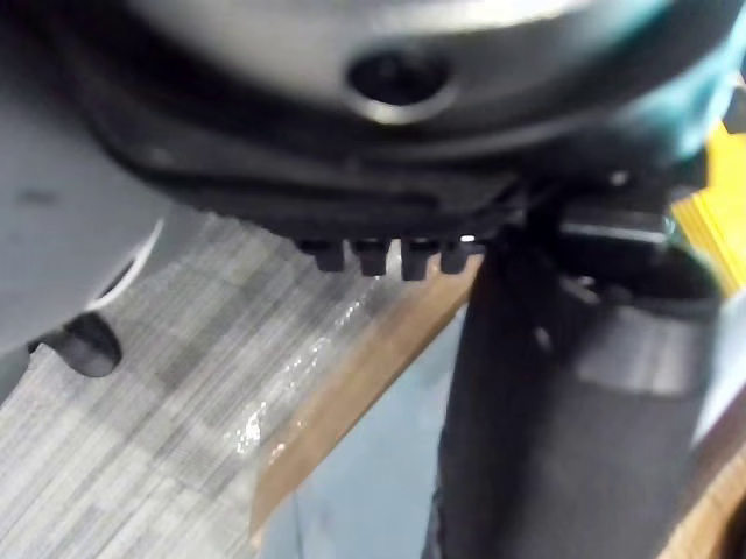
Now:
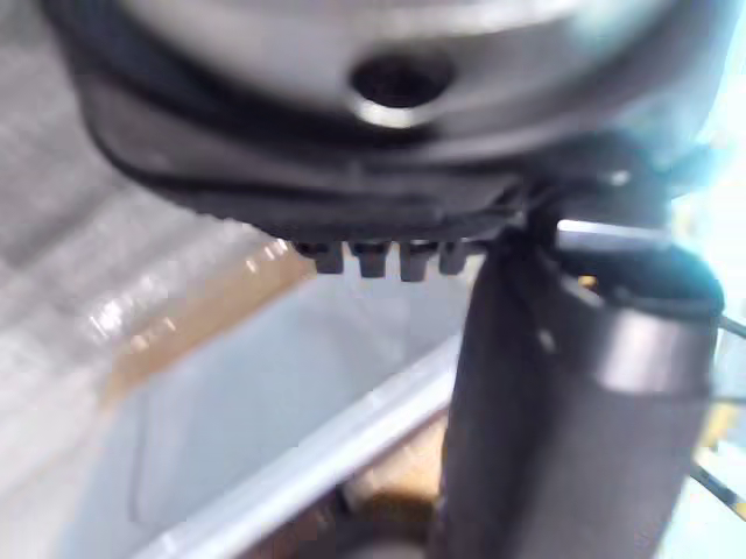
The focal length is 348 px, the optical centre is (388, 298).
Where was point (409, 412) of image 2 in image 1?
hidden
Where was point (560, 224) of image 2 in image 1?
moved
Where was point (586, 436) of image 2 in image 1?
moved
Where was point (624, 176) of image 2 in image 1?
moved
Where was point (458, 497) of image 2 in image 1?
on the gripper
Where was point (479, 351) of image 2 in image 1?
on the gripper
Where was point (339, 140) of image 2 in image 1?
moved
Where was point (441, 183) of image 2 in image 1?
moved
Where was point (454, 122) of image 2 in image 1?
moved
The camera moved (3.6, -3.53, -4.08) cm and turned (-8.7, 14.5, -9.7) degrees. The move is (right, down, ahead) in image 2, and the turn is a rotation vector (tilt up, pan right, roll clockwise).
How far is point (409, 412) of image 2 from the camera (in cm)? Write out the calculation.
Match in image 1: hidden, so can't triangulate
Depth ≈ 29.0 cm
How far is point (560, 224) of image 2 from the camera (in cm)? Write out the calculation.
Match in image 1: it moved, so can't triangulate
Depth ≈ 4.6 cm
